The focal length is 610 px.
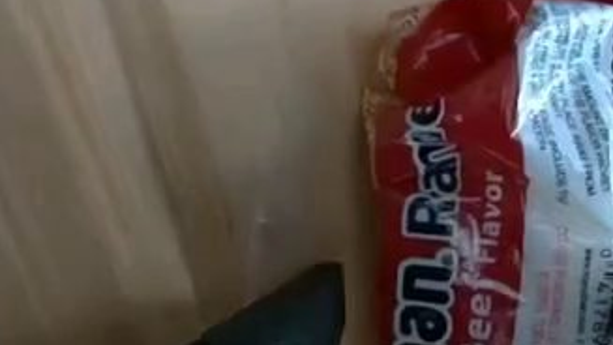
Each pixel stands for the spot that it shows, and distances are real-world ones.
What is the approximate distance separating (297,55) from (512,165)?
0.135 ft

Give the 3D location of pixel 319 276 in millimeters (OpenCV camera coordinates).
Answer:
(2, 16, 97)

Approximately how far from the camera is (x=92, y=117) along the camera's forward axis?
9.0 cm

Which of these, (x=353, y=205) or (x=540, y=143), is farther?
(x=353, y=205)

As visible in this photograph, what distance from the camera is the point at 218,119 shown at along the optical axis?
99 mm

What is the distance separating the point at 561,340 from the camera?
8.7cm

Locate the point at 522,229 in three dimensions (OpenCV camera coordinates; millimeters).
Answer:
(32, 8, 86)

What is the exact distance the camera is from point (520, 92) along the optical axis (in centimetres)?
8.6

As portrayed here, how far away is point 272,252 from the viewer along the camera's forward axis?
10.5 centimetres

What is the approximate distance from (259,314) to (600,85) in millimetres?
63

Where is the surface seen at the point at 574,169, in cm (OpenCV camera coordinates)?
(4.0, 0.0, 8.6)

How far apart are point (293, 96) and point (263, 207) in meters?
0.019

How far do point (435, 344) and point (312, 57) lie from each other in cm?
5.2

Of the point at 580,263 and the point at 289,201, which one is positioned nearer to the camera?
the point at 580,263

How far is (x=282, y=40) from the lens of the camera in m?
0.103

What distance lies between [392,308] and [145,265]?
0.038 metres

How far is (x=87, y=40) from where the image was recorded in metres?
0.089

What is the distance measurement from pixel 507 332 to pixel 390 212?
25 mm

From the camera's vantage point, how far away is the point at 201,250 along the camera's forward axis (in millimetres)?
99

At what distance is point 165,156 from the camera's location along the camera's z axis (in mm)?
95
